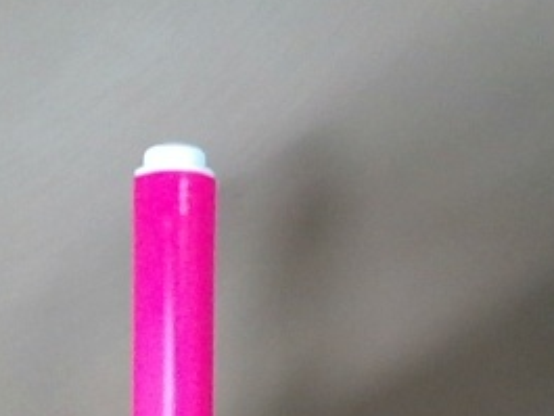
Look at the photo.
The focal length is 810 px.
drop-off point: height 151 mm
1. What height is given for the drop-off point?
151 mm
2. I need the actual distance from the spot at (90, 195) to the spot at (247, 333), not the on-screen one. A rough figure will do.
2 inches
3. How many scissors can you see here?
None
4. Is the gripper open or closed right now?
Can't tell; no gripper is clearly visible
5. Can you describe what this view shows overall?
A bright pink cylindrical object with a white end, which looks like a marker, rises from the bottom of the picture, left of center. Behind it is a plain grayish-brown surface with soft, blurry shadows. Nothing else distinct is in view.
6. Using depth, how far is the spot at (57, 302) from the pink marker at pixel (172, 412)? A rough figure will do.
3 inches
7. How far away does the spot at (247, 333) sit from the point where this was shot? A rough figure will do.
9 inches
